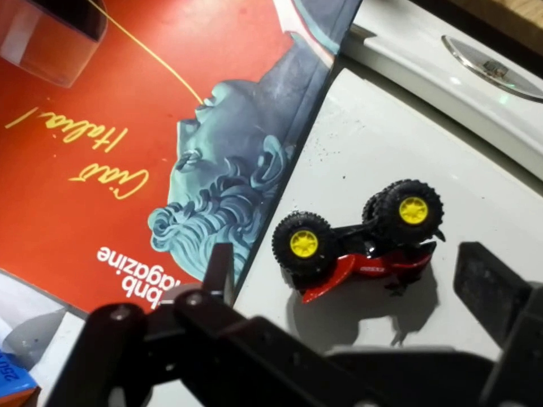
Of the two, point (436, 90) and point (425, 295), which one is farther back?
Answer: Point (436, 90).
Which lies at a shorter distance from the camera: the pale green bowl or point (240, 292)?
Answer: I'd need a view that shows the pale green bowl, and this one doesn't.
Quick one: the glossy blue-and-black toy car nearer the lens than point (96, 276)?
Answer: I don't see the glossy blue-and-black toy car anywhere in the frame.
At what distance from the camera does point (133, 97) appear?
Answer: 27cm.
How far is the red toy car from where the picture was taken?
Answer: 21cm.
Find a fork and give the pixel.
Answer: No fork in view, so I can't say.
